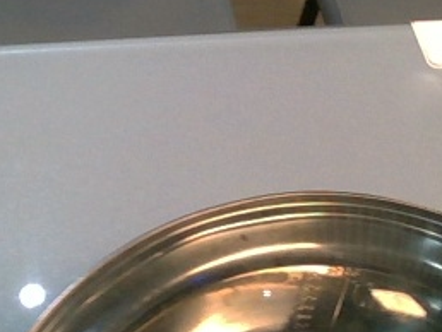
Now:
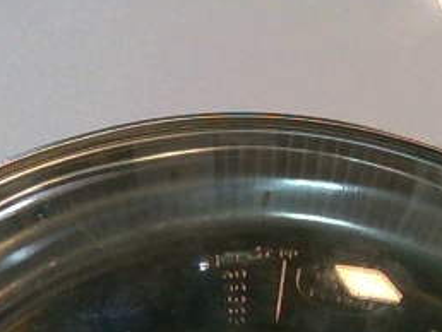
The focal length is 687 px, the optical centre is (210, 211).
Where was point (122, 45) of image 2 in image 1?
[179, 105]
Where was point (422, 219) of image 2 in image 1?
[441, 245]
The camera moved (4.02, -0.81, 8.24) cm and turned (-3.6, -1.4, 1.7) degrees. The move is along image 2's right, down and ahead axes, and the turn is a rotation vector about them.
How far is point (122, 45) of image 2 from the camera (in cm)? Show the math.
Same point in image 1: (179, 105)
Lens distortion: small
With the camera's turn undone = (179, 105) rotated by (3.6, 1.4, -1.7) degrees = (192, 61)
Shift in x = 192 - 122 = 70 px
Pixels from centre = 192 - 210 = -18 px
Depth = (focal length * move right - pixels from centre * move ahead) / shift = (687 * 4.02 - (-18) * 8.24) / 70 = (2761.74 - (-148.32)) / 70 = 2910.06 / 70 = 41.6 cm
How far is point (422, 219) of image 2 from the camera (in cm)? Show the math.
Same point in image 1: (441, 245)
Lens distortion: small
With the camera's turn undone = (441, 245) rotated by (3.6, 1.4, -1.7) degrees = (460, 195)
Shift in x = 460 - 422 = 38 px
Pixels from centre = 460 - 210 = 250 px
Depth = (focal length * move right - pixels from centre * move ahead) / shift = (687 * 4.02 - 250 * 8.24) / 38 = (2761.74 - 2060) / 38 = 701.74 / 38 = 18.5 cm
